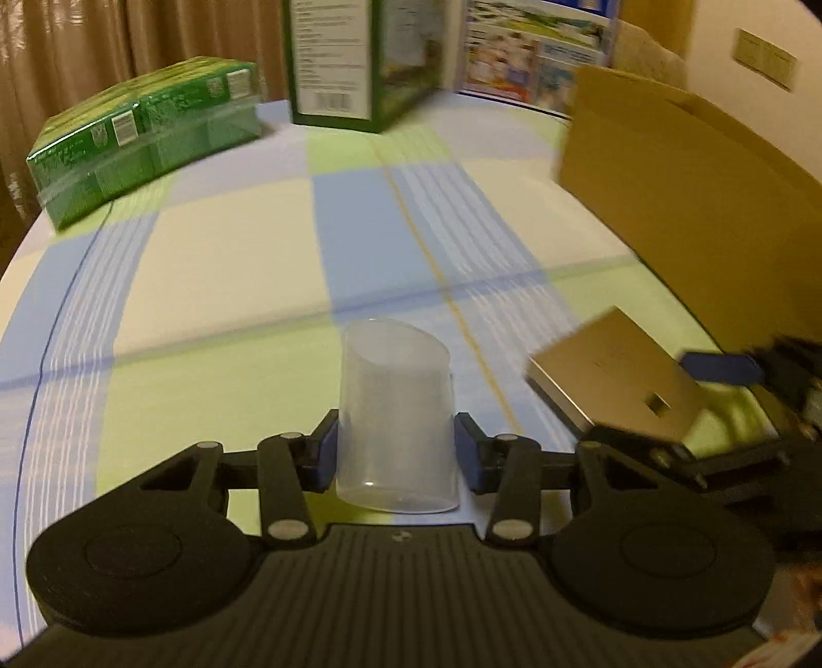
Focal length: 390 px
If the translucent cup drifted to the left in the image, would it gain clearance from the green tissue pack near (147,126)?
(1) no (2) yes
(1) no
If this photo were mirrored horizontally, which would appear on the right, the translucent cup or the green tissue pack?
(1) the green tissue pack (2) the translucent cup
(1) the green tissue pack
In a Cartesian frame with y pointing up over the image, would subtracting the y of the green tissue pack from the y of the translucent cup give a negative or positive number?
(1) positive (2) negative
(2) negative
Using a camera frame where z increases straight out from the lens, is the z value of the green tissue pack larger than that of the translucent cup?
(1) yes (2) no
(1) yes
In pixel coordinates with the origin at the top-left and y increasing downward, which has the smaller y value: the green tissue pack or the translucent cup?
(1) the translucent cup (2) the green tissue pack
(2) the green tissue pack
